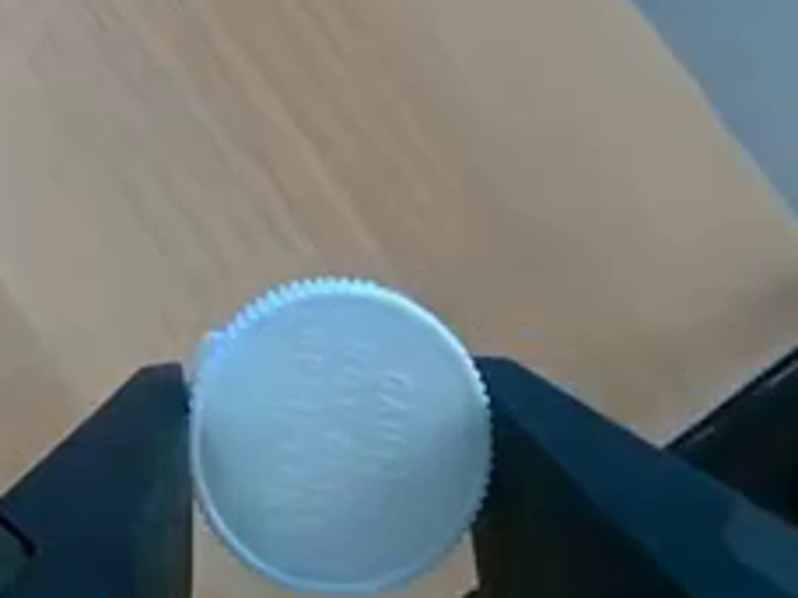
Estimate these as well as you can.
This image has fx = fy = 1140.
Question: Please work out how wide the white cap is. (Unit: m) Answer in a sentence.
Answer: From the image, the width of the white cap is estimated at 0.024m.

Question: Estimate the distance from the camera to the white cap. (Unit: m) Answer in a sentence.
Answer: The white cap is at a depth of 0.092m.

